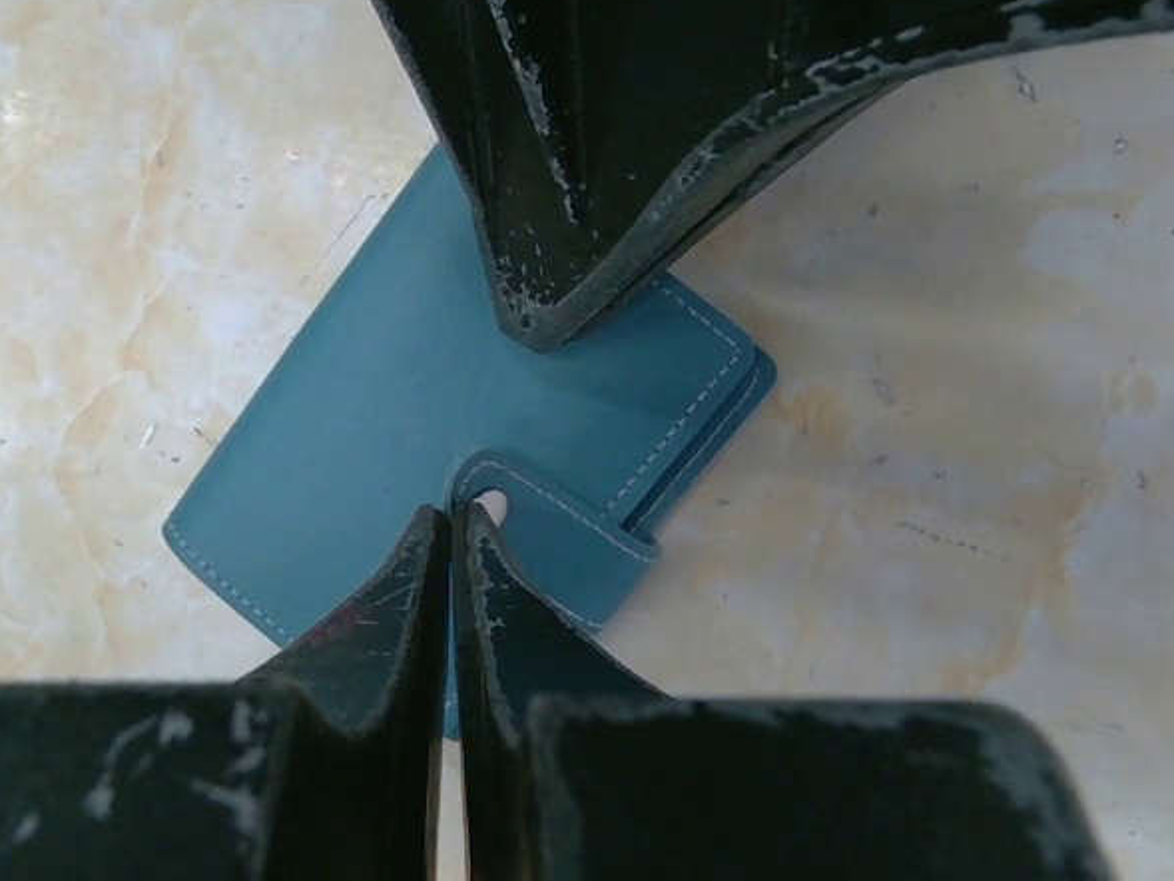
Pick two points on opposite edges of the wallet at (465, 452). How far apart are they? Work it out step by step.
Physical span ≈ 8.3 cm
Edges: (300, 333), (641, 579)
Span in the image = √((641 - 300)² + (579 - 333)²) = 420 px
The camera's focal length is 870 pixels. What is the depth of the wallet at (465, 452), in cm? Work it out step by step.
Depth = focal length · physical span / span in the image = 870 · 8.3 / 420 = 17.2 cm
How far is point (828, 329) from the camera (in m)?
0.17
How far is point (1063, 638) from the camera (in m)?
0.17
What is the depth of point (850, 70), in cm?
6.8
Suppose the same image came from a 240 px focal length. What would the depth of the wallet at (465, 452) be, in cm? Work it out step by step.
Depth = focal length · physical span / span in the image = 240 · 8.3 / 420 = 4.7 cm
